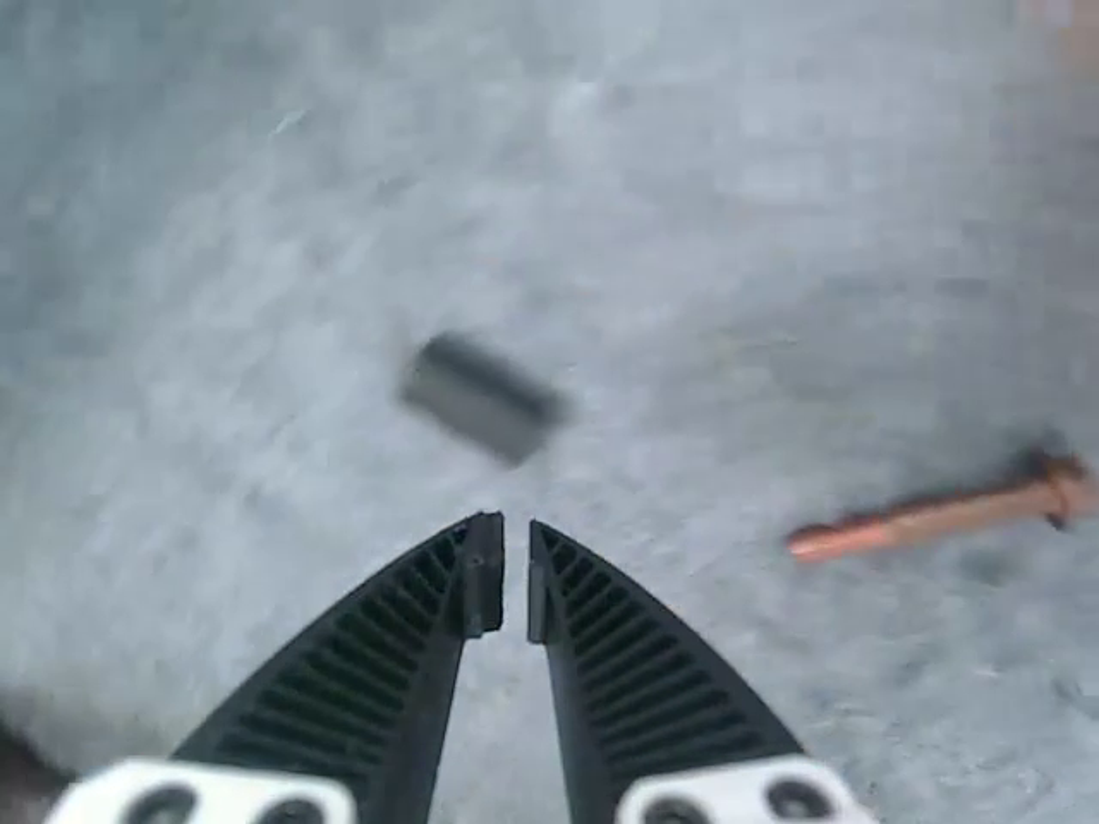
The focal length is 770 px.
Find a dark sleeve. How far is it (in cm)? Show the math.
Pixel: (483, 399)
Opposite edges: (415, 356), (549, 437)
Size in pixels = √((549 - 415)² + (437 - 356)²) = 157 px
Actual size ≈ 4.0 cm
Distance from the camera = focal length · actual size / size in pixels = 770 · 4.0 / 157 = 19.6 cm
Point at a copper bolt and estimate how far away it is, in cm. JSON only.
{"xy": [947, 515], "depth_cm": 20.5}
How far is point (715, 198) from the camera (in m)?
0.179
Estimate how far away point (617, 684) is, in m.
0.095
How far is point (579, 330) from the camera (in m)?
0.192
